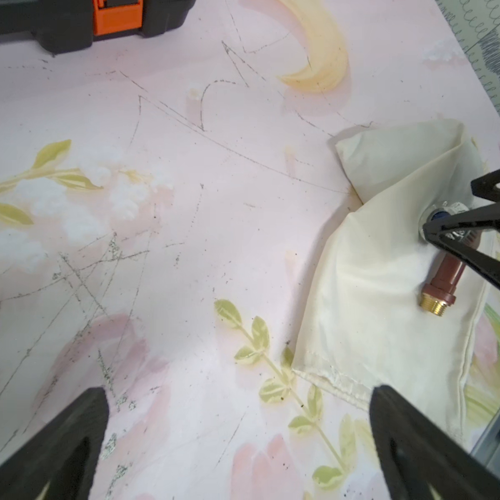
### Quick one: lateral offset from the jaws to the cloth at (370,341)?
12.0 cm right.

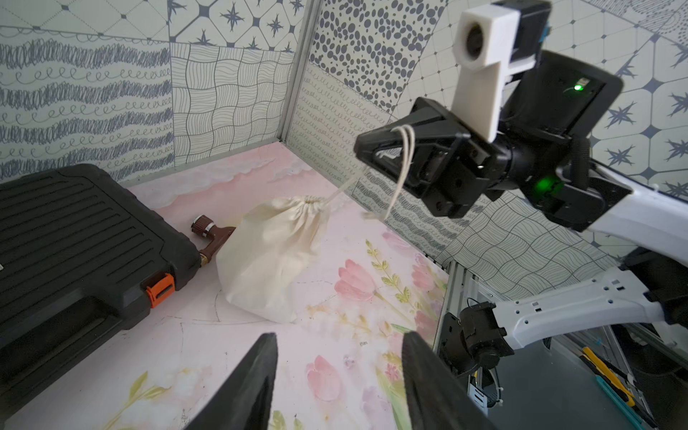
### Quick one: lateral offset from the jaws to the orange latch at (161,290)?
26.7 cm left.

